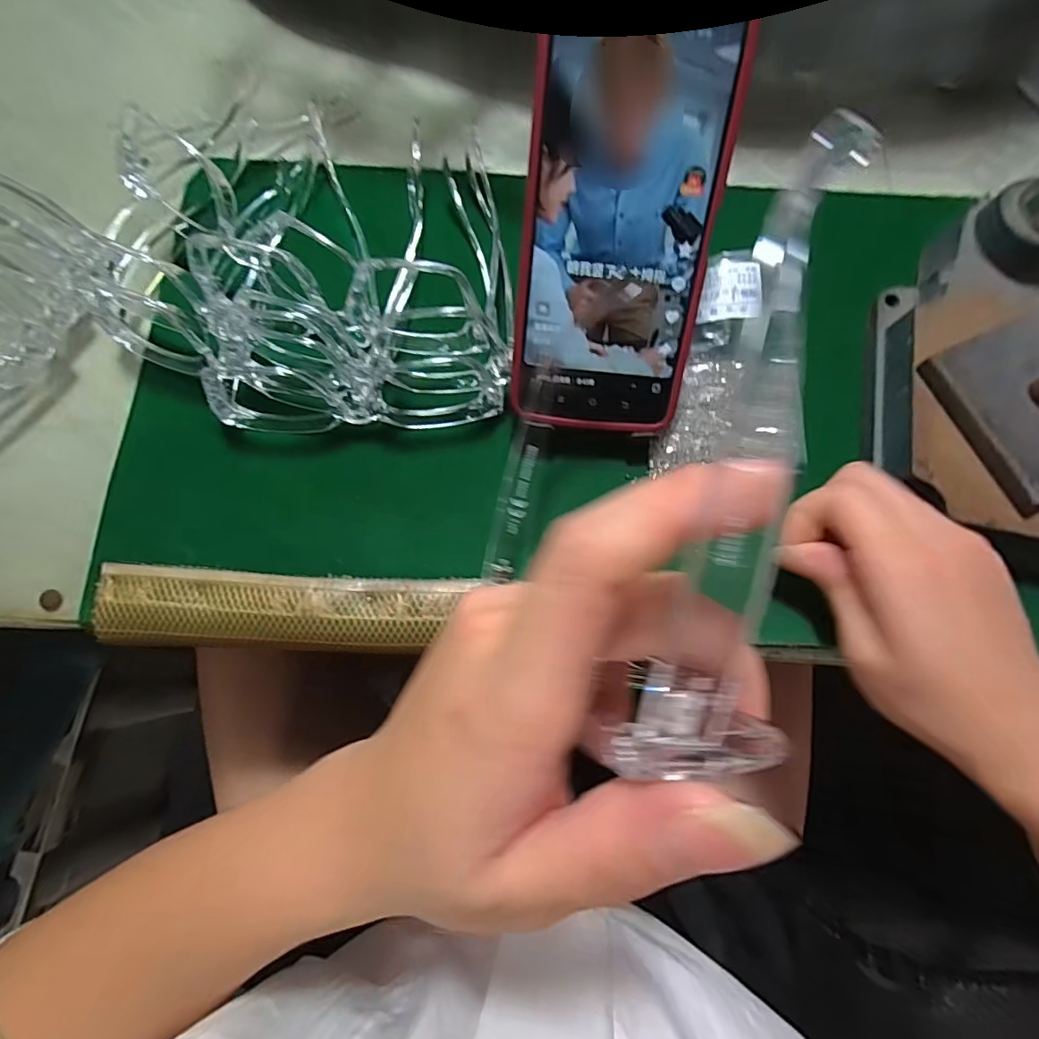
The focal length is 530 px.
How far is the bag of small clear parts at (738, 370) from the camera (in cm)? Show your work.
Endpoints: (763, 239), (762, 458)
Real size ≈ 11.3 cm
Size in pixels = √((763 − 762)² + (458 − 239)²) = 219 px
Depth = focal length × real size / size in pixels = 530 × 11.3 / 219 = 27.3 cm
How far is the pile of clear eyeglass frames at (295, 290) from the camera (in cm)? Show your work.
Endpoints: (86, 274), (509, 274)
Real size ≈ 22.6 cm
Size in pixels = 509 − 86 = 423 px
Depth = focal length × real size / size in pixels = 530 × 22.6 / 423 = 28.3 cm
